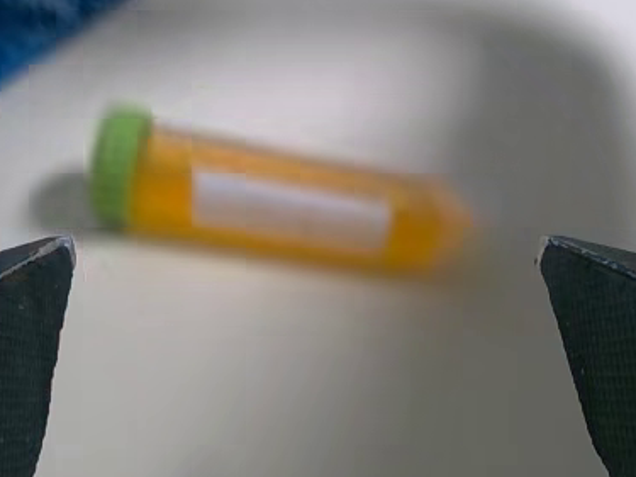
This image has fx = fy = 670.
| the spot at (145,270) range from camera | 18.8 cm |
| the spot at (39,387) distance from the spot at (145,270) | 10.6 cm |
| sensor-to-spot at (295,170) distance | 19.5 cm |
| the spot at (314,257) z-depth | 20.5 cm |
